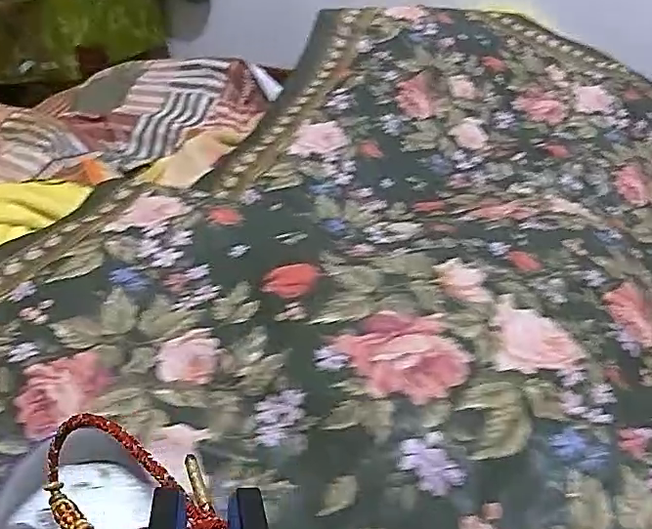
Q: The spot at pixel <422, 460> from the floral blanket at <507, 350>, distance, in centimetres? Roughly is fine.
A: 8
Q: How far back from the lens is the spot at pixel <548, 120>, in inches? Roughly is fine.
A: 27
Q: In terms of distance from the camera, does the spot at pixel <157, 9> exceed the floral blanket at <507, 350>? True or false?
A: true
